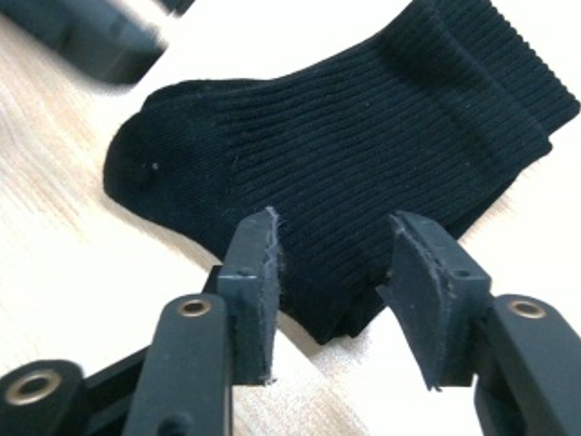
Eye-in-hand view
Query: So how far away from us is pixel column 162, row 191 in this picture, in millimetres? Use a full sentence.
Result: Seen from the camera, pixel column 162, row 191 lies at a depth of 119 mm.
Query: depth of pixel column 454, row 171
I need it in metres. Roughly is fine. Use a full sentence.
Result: The z-distance from the camera to pixel column 454, row 171 is 0.12 m.
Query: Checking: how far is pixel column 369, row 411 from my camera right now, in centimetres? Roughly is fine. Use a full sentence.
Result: The z-distance from the camera to pixel column 369, row 411 is 12 cm.
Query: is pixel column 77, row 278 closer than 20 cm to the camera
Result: yep
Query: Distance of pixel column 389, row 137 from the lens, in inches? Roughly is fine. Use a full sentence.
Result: From where the picture was taken, pixel column 389, row 137 is about 5 in away.
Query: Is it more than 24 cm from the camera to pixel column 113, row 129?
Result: nope
